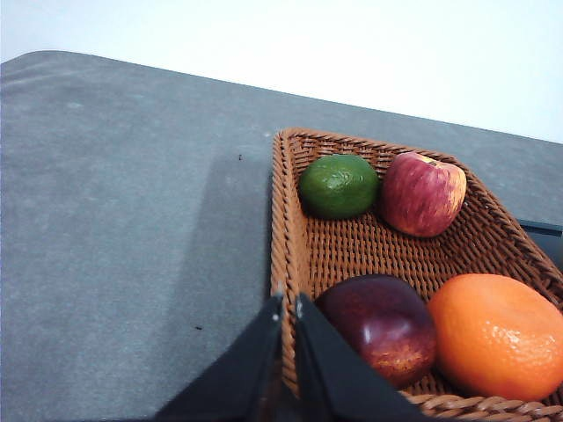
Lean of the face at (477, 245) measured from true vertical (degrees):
26
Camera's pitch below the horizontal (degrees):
32
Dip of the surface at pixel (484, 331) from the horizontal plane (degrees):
38
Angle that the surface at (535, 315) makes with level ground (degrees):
5
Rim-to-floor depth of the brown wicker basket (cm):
5.3
